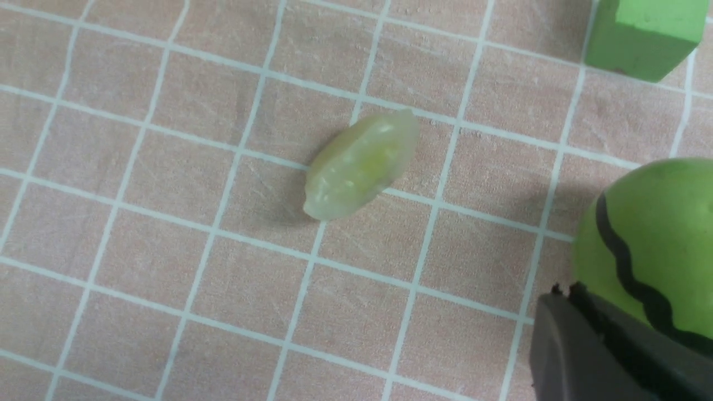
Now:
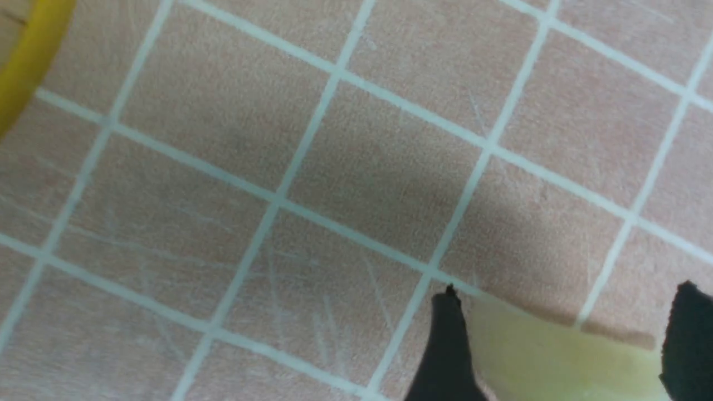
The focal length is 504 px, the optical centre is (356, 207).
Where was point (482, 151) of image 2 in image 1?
out of view
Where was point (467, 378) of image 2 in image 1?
on the gripper
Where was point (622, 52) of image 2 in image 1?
out of view
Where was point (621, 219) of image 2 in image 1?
out of view
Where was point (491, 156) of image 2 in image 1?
out of view
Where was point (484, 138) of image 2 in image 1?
out of view
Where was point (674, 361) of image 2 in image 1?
on the gripper
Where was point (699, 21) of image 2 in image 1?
out of view
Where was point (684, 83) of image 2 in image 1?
out of view
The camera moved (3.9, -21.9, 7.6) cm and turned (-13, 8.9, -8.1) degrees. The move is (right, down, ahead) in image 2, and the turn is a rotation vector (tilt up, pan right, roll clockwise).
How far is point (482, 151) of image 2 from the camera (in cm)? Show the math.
In image 1: out of view, so can't triangulate
Depth by eye ≈ 15.4 cm
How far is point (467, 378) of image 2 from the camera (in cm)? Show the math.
In image 1: it moves with the camera, so can't triangulate
Depth by eye ≈ 9.0 cm
